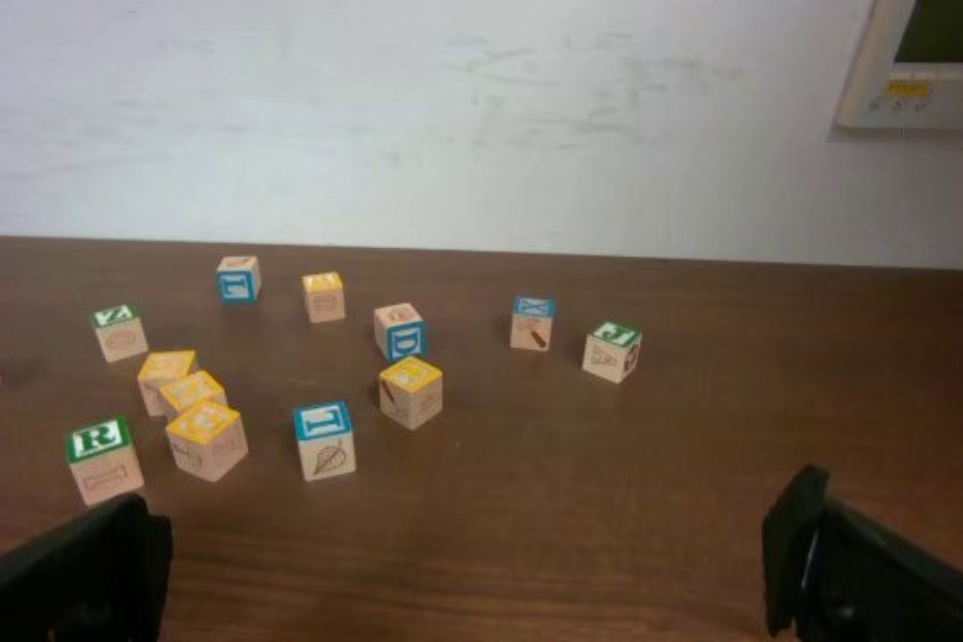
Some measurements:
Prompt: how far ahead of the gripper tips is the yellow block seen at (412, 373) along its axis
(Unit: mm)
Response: 254

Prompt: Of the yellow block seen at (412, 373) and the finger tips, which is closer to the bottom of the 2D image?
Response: The finger tips.

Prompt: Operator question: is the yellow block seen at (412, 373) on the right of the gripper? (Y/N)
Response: N.

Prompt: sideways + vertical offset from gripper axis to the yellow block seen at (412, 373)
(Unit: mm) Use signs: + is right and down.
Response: -17, 116

